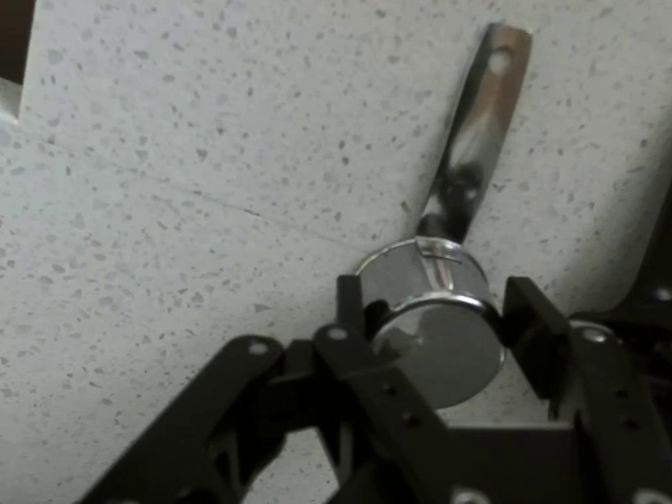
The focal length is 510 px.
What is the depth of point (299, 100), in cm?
16.0
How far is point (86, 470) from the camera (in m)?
0.220
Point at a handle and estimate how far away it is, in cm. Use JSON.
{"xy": [492, 88], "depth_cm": 15.7}
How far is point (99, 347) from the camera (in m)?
0.194
